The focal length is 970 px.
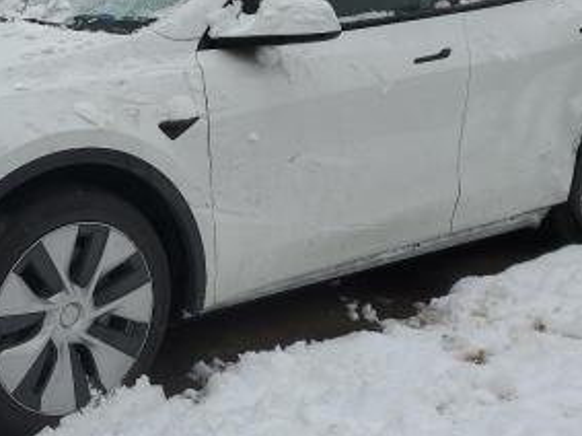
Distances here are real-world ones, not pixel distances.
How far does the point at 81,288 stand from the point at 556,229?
2.42 metres

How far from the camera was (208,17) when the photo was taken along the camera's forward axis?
120 inches

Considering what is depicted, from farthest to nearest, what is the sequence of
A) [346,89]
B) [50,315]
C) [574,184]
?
[574,184], [346,89], [50,315]

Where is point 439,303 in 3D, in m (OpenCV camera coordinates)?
(0.55, 0.32, 3.83)

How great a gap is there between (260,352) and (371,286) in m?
0.97

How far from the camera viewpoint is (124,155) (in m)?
2.81

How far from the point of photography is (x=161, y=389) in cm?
298

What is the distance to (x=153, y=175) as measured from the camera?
2.88 metres

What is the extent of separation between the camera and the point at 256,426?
2.79 meters

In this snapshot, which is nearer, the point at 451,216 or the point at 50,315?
the point at 50,315

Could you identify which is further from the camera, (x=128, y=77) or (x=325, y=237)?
(x=325, y=237)

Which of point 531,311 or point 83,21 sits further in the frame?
point 531,311

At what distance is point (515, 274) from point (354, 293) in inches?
24.9

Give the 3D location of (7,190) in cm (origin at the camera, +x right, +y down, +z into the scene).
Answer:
(-77, -7, 258)

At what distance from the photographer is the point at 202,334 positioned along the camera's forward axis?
3670mm

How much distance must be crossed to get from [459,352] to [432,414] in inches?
20.0

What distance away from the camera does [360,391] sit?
9.93ft

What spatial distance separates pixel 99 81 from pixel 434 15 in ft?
4.73

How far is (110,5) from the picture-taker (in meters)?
3.20

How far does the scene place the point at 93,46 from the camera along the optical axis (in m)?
2.91

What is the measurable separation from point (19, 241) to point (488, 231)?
6.83 ft

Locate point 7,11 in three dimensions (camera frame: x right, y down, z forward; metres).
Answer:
(-1.04, -0.76, 3.42)

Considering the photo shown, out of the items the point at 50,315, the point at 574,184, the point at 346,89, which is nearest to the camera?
the point at 50,315
